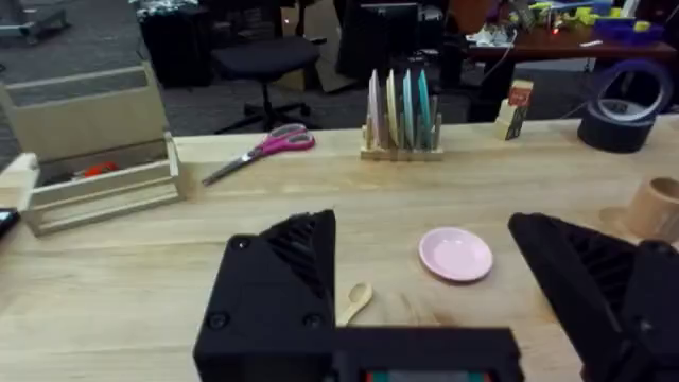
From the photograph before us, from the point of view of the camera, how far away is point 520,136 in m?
0.65

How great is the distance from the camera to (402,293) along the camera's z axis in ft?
1.32

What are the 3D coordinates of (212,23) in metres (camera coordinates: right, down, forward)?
(-0.881, -1.217, 2.752)

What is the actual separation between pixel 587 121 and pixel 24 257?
806 millimetres

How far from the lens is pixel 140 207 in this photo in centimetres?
51.4

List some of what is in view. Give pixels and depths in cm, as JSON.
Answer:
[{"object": "pink plate", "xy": [456, 255], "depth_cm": 43.4}, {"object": "spoon", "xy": [355, 302], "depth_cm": 39.2}]

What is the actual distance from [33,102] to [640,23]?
5.723 ft

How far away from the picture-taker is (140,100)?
1.802 ft

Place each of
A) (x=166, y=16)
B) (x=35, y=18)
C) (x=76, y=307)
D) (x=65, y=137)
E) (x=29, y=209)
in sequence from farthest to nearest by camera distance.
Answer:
(x=35, y=18), (x=166, y=16), (x=65, y=137), (x=29, y=209), (x=76, y=307)

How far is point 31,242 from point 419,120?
0.52 meters

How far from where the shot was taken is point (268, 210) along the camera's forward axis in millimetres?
512

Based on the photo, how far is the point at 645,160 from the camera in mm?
581

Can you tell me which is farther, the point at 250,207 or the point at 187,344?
the point at 250,207

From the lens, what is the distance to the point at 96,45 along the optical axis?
380.8 cm

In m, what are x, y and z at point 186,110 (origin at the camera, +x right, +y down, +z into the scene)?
(-1.065, -0.595, 2.739)

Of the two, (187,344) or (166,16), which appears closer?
(187,344)

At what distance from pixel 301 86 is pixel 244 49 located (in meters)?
0.97

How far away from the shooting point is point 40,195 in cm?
48.5
